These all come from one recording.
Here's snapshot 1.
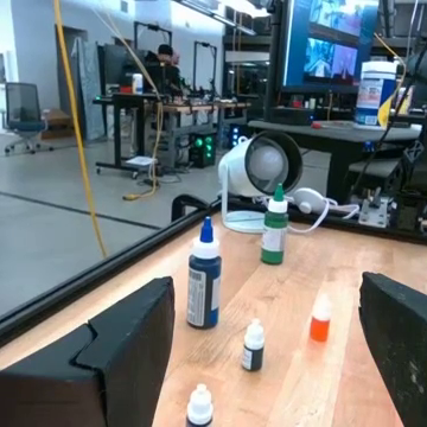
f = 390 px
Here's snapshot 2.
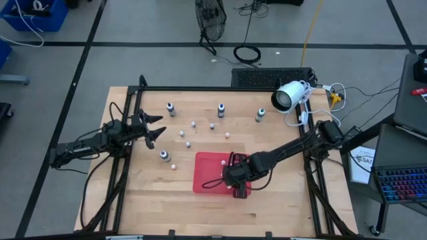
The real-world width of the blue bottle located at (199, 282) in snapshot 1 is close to 0.03 m.
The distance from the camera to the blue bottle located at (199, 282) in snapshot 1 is 0.38 m.
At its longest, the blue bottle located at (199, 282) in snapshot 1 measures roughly 0.12 m.
